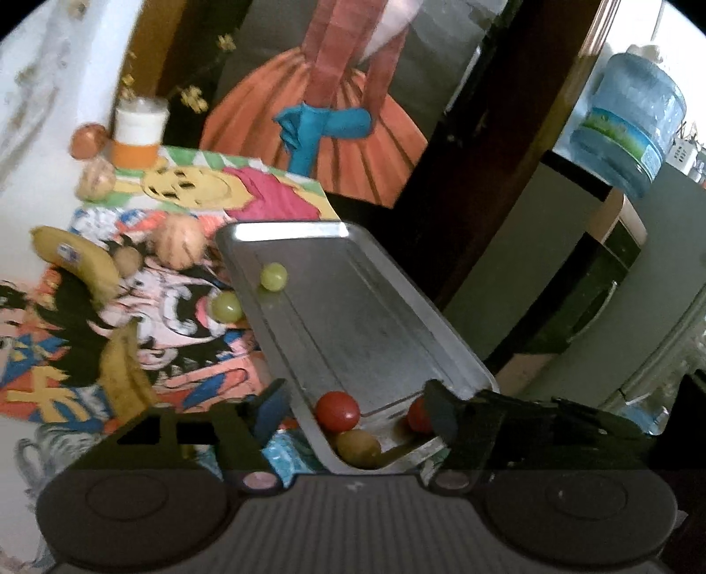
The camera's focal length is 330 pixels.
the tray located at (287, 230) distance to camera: 38 centimeters
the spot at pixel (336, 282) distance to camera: 35 centimeters
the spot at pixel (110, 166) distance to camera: 28 centimeters
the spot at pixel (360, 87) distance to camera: 69 centimeters
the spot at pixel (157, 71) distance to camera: 36 centimeters
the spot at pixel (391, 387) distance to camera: 27 centimeters
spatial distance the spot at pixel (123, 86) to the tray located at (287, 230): 41 centimeters
